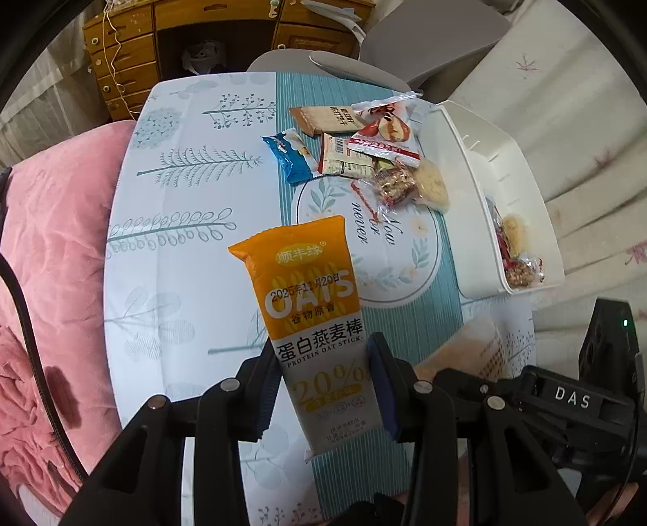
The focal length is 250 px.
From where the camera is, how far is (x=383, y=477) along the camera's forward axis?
21.2cm

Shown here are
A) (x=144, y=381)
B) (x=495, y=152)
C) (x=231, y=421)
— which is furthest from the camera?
(x=495, y=152)

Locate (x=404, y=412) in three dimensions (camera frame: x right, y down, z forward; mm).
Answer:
(25, 46, 65)

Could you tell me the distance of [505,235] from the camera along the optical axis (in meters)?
0.33

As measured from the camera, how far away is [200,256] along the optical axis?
232 millimetres

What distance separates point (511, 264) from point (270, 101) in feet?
1.50

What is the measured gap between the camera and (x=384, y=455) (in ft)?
0.73

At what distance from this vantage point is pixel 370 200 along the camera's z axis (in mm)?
306

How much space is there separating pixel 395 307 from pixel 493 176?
1.308 ft

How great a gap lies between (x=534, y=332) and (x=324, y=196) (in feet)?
1.54

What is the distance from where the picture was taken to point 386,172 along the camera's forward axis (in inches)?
11.56

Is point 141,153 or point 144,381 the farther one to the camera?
point 141,153

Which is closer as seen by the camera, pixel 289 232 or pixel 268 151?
pixel 289 232

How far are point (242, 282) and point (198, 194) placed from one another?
0.370ft

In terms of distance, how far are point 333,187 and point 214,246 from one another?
0.503ft

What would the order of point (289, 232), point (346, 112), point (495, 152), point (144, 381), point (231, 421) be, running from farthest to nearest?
point (495, 152), point (346, 112), point (144, 381), point (289, 232), point (231, 421)

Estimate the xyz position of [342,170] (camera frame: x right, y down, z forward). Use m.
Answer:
(0.023, -0.112, 0.292)

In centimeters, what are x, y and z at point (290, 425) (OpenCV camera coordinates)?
(-3.3, 15.8, 20.9)

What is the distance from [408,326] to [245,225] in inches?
8.40

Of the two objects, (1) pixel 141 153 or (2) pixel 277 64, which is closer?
(1) pixel 141 153

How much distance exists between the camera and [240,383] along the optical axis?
76mm

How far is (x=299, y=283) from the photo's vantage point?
97 millimetres

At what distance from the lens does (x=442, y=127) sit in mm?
303
